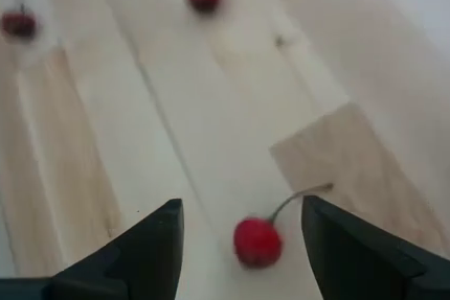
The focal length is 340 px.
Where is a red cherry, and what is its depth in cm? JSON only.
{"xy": [259, 243], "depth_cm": 14.1}
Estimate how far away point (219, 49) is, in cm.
19.6
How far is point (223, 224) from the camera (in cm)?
16.8
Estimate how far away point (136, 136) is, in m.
0.199
